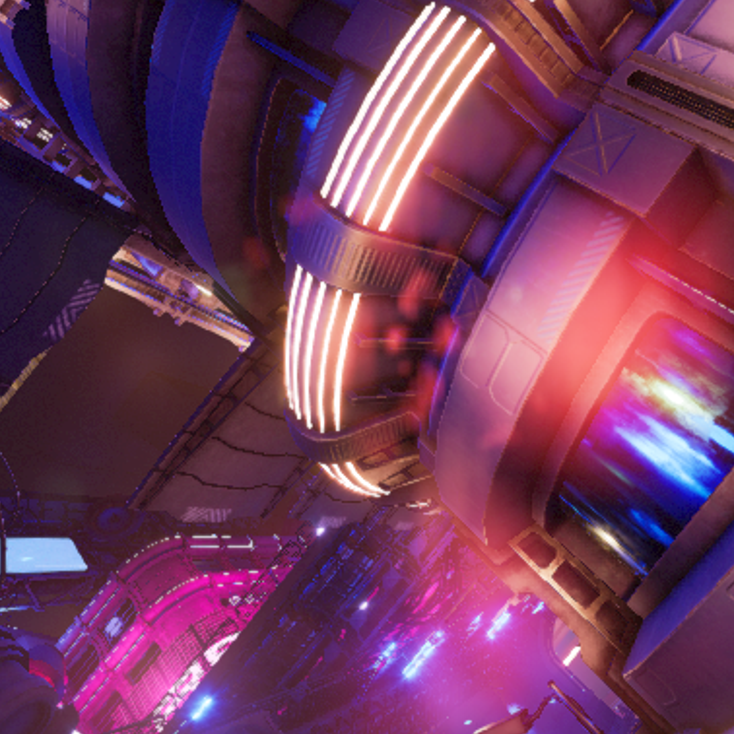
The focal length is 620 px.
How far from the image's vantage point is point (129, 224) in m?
11.5

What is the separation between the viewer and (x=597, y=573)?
249 inches

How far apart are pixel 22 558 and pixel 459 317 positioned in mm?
58034

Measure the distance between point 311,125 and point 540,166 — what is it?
2.85 meters

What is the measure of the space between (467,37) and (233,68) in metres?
3.10

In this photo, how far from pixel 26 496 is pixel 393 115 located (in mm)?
61114

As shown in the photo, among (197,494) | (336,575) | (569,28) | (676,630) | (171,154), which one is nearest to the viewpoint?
(676,630)

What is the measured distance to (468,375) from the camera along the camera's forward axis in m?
4.93

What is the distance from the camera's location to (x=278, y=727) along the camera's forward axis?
2602 centimetres

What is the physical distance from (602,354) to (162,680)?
52574 mm

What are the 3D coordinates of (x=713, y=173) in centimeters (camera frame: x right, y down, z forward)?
(225, -125, 378)

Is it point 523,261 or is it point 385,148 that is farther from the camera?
point 385,148

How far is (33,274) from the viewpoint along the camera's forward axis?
35.9 feet

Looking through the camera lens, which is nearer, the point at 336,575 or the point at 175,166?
the point at 175,166

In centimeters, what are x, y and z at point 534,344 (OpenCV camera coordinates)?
(123, -17, 442)

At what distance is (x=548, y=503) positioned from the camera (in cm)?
582

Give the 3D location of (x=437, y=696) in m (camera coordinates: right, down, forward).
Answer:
(4.87, 21.47, 41.67)

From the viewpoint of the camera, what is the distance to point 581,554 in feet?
21.1

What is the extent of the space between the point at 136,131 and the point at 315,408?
19.2 ft

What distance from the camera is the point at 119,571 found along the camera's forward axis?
54.8 meters

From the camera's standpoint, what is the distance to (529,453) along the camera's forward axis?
16.9ft

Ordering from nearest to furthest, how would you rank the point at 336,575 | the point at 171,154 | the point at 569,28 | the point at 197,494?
the point at 569,28 < the point at 171,154 < the point at 197,494 < the point at 336,575

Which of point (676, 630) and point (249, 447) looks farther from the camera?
point (249, 447)
